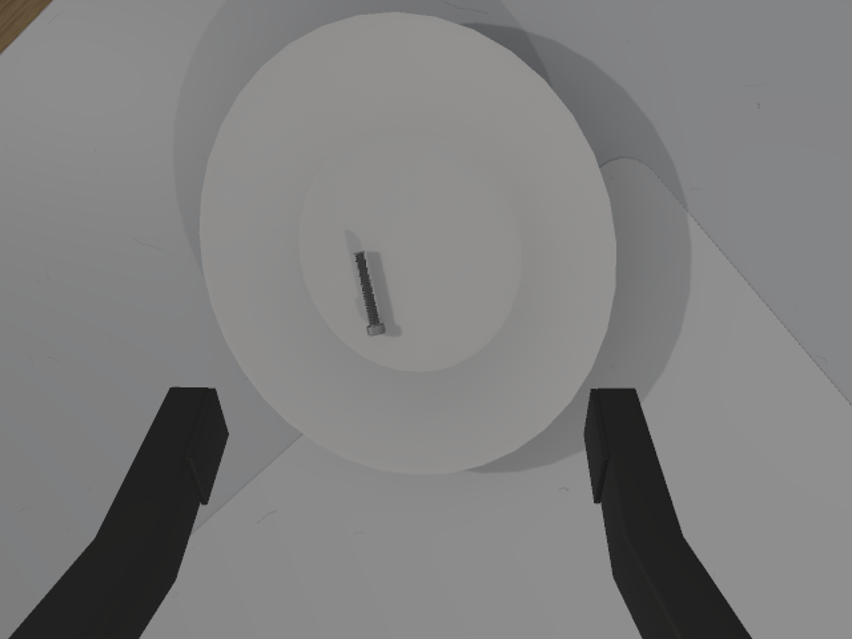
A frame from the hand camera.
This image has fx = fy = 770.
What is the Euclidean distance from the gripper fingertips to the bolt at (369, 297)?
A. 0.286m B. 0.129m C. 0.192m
B. 0.129m
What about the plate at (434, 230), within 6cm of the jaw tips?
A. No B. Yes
A. No
